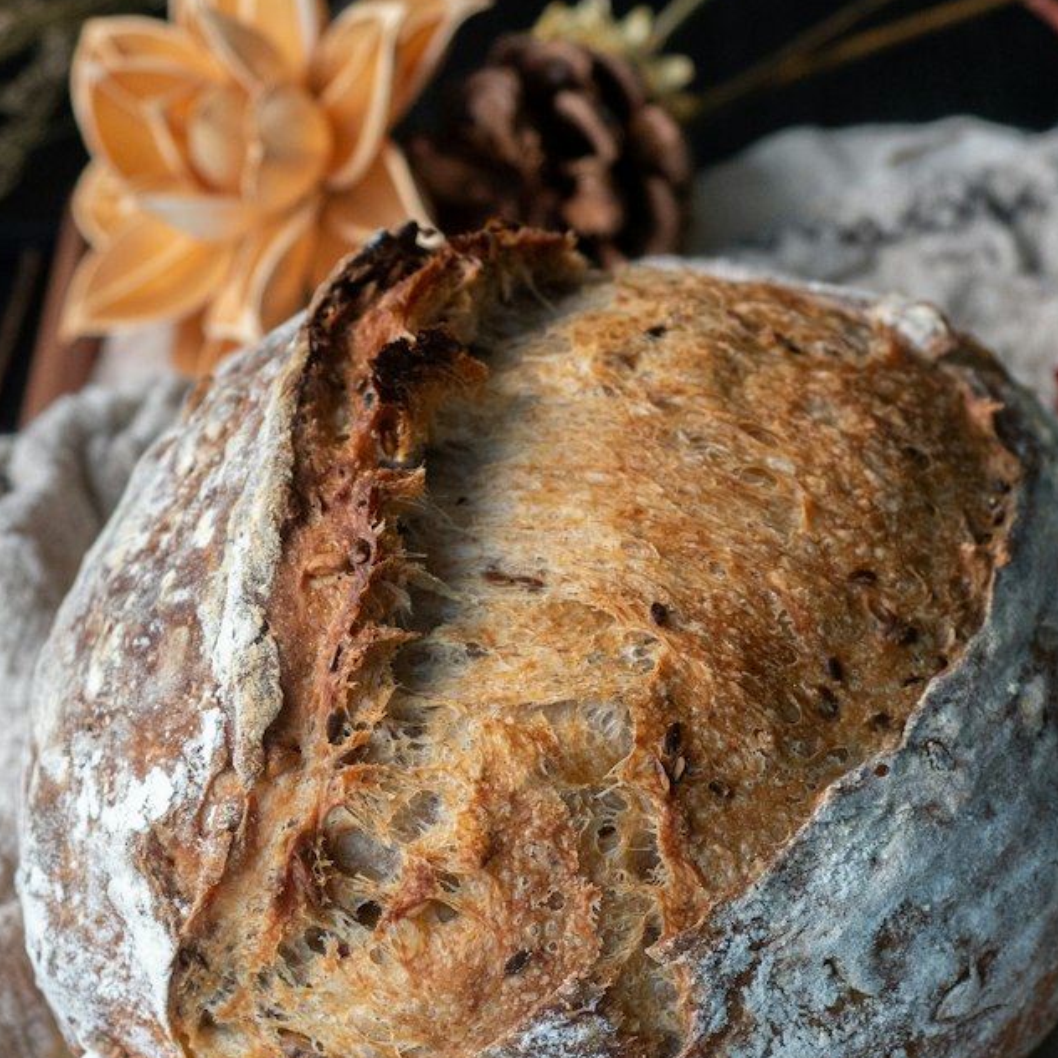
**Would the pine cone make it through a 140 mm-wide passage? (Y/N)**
Y.

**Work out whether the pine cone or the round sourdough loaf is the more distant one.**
The pine cone.

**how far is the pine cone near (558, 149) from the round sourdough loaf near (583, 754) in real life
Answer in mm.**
251 mm.

